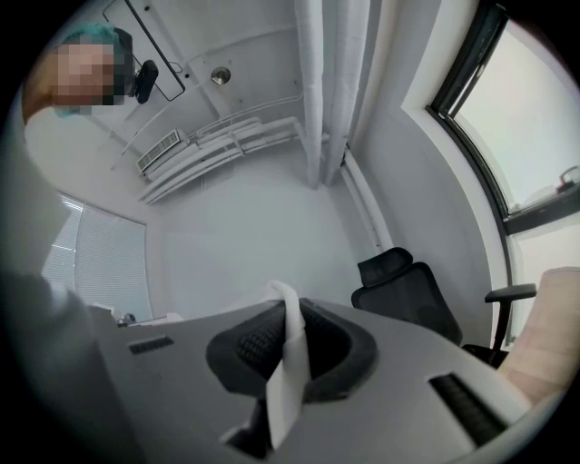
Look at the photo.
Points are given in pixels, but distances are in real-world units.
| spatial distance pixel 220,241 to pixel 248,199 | 2 feet |
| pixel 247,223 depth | 6 feet |
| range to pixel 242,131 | 5 feet |
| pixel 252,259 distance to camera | 5 feet |
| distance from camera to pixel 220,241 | 6 feet |
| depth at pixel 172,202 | 7 feet |
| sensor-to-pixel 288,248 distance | 5 feet |
